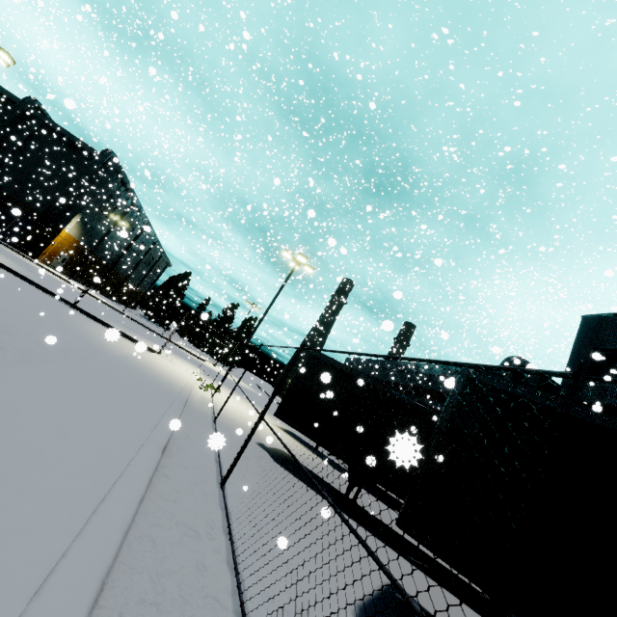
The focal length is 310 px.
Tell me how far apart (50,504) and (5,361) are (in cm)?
436

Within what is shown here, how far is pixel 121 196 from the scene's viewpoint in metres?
46.5

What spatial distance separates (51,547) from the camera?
2.43 meters

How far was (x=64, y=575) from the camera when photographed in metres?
2.24

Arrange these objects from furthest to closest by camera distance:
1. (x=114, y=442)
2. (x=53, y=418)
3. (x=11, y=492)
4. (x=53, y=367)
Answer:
(x=53, y=367) → (x=114, y=442) → (x=53, y=418) → (x=11, y=492)

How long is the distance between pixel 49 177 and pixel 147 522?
50.6 meters

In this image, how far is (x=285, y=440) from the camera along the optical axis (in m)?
16.5

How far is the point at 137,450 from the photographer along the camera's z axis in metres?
4.85

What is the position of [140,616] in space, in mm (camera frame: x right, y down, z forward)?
(-1354, 2479, 2482)

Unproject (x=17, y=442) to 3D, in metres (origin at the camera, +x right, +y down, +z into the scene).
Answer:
(-3.22, 1.48, 3.42)

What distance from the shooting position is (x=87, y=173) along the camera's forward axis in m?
38.5

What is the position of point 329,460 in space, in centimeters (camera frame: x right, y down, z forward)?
(125, 914, 1858)

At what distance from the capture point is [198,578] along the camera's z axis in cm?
322

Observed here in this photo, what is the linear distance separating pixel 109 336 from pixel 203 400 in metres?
10.1

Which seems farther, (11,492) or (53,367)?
(53,367)

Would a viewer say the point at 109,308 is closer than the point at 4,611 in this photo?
No

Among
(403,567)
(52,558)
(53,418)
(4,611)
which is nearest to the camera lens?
(4,611)

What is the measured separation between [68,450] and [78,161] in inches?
1962

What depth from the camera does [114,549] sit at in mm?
2715

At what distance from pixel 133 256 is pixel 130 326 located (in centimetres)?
4209

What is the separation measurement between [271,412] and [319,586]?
75.5 ft

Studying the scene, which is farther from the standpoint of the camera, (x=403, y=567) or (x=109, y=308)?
(x=109, y=308)

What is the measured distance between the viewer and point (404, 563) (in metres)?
8.02
